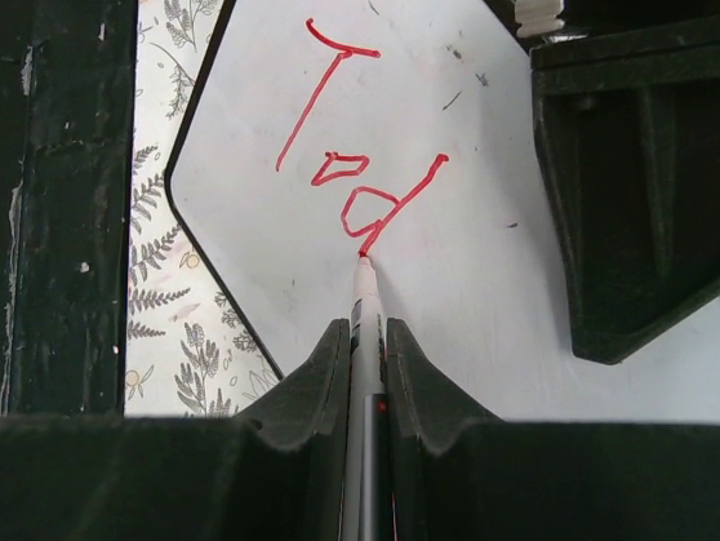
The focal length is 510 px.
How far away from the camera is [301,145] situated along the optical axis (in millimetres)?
196

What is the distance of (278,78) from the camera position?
0.631 feet

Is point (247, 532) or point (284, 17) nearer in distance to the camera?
point (247, 532)

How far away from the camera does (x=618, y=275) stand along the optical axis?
12.2 centimetres

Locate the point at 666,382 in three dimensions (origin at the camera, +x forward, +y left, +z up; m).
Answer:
(0.131, -0.081, -0.030)

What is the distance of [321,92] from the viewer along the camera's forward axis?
17.9 cm

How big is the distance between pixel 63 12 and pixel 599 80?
34.9 centimetres

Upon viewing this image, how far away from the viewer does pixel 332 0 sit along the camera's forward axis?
16.3 centimetres

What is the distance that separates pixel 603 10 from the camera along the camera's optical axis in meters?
0.087

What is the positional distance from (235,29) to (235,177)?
64mm

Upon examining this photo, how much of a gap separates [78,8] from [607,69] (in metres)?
0.345

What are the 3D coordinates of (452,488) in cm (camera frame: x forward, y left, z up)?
(3.5, -0.6, -1.5)

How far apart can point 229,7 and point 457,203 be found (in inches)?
4.89

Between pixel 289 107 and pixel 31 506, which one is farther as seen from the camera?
pixel 289 107

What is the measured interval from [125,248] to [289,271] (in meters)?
0.127

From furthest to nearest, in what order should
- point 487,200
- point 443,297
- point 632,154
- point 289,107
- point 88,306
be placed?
point 88,306 → point 289,107 → point 443,297 → point 487,200 → point 632,154

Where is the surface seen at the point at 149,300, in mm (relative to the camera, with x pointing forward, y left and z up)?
(291, 120, -17)

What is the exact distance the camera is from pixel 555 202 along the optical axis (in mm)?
120

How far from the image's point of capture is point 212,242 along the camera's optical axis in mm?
274

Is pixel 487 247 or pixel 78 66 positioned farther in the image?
pixel 78 66

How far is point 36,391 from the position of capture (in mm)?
292

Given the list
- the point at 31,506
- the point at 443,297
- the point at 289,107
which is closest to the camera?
the point at 31,506

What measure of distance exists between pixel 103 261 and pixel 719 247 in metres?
0.298
